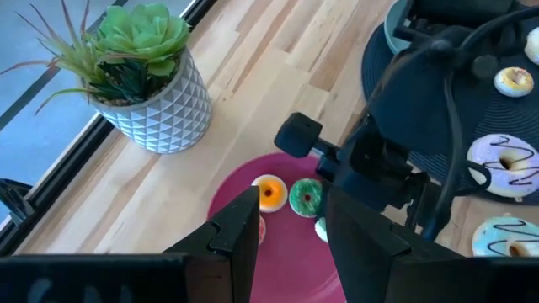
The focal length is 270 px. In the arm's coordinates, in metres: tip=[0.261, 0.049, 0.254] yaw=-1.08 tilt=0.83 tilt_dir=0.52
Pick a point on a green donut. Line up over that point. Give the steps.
Green donut: pixel (306, 192)
Going straight down, the gripper lands at: (285, 264)
Gap right in the picture: about 0.028 m
Gap up in the picture: about 0.086 m
Picture right, in the arm's axes = (cos(yaw), sin(yaw)) = (cos(-1.08), sin(-1.08)) = (0.471, -0.882)
Picture up, in the arm's axes = (-sin(yaw), cos(yaw)) = (0.882, 0.471)
Move = gap right * picture right + gap up * picture up = 0.028 * (0.471, -0.882) + 0.086 * (0.882, 0.471) = (0.089, 0.016) m
New position = tip + move = (0.261, 0.049) + (0.089, 0.016) = (0.350, 0.065) m
Length of the move = sqrt(0.089^2 + 0.016^2) = 0.090 m
Already lined up (within 0.02 m)? 0.090 >= 0.02, so no
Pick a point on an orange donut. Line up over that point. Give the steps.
Orange donut: pixel (274, 192)
Going straight down, the gripper lands at: (285, 264)
Gap right in the picture: about -0.015 m
Gap up in the picture: about 0.087 m
Picture right, in the arm's axes = (cos(yaw), sin(yaw)) = (cos(-1.08), sin(-1.08)) = (0.471, -0.882)
Picture up, in the arm's axes = (-sin(yaw), cos(yaw)) = (0.882, 0.471)
Move = gap right * picture right + gap up * picture up = -0.015 * (0.471, -0.882) + 0.087 * (0.882, 0.471) = (0.070, 0.054) m
New position = tip + move = (0.261, 0.049) + (0.070, 0.054) = (0.331, 0.103) m
Length of the move = sqrt(0.070^2 + 0.054^2) = 0.088 m
Already lined up (within 0.02 m)? 0.088 >= 0.02, so no
